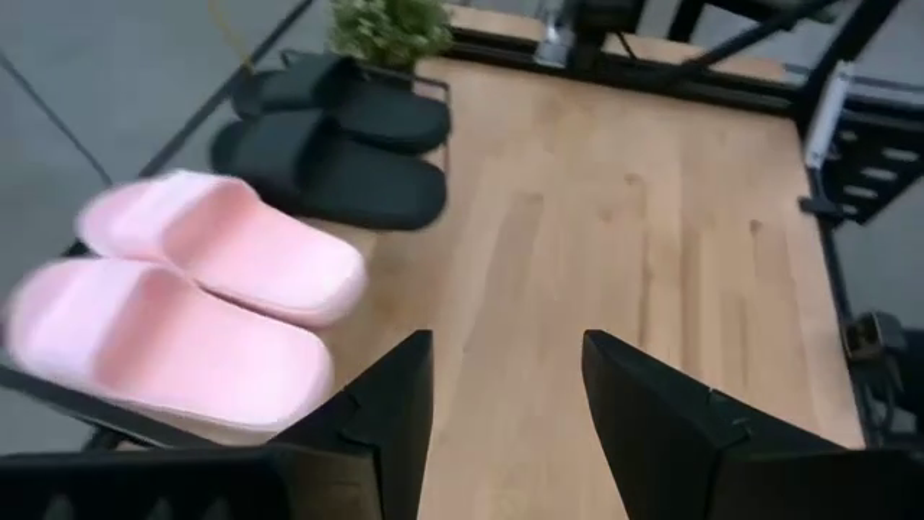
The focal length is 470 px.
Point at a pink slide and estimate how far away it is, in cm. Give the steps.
Pixel: (191, 221)
Edges: (207, 288), (245, 183)
Span in pixels = sqrt((245 - 207)^2 + (288 - 183)^2) = 112 px
Actual span: about 9.4 cm
Depth = focal length * actual span / span in pixels = 470 * 9.4 / 112 = 39.4 cm
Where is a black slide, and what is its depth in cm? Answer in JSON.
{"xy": [332, 179], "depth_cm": 42.6}
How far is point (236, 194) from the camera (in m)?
0.391
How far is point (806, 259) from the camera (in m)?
0.615
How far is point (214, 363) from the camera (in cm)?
32.7
